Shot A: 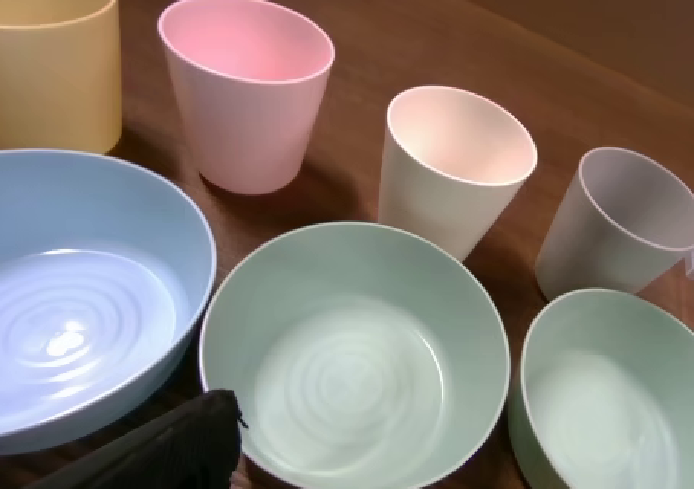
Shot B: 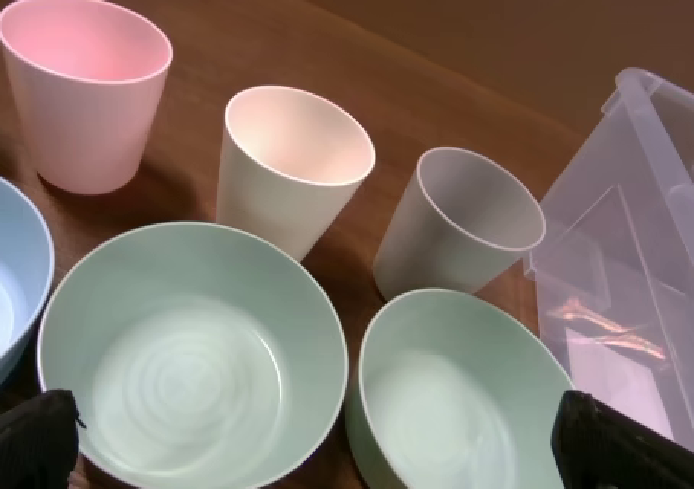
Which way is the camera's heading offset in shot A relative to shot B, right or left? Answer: left
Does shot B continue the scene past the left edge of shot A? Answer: no
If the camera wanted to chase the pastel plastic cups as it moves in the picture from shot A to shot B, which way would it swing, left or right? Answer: left
